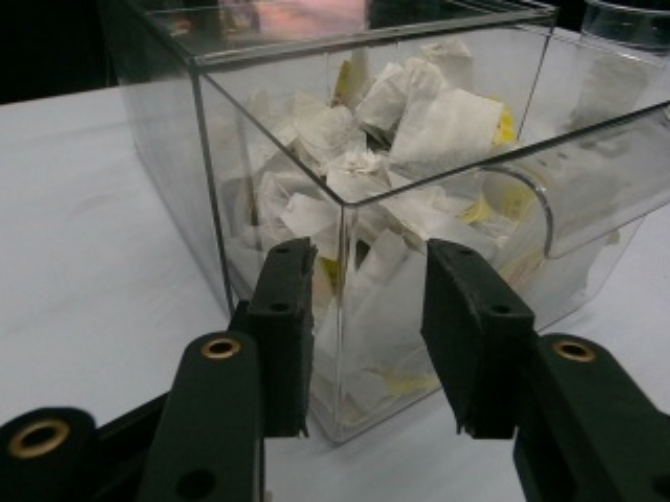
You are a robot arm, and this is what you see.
closest to lens, the surface at [114, 109] or the surface at [109, 396] ... surface at [109, 396]
depth to the surface at [57, 344] (meters) ... 0.187
measured depth of the surface at [656, 356] (meters) ... 0.194
measured depth of the surface at [222, 260] (meters) ... 0.170
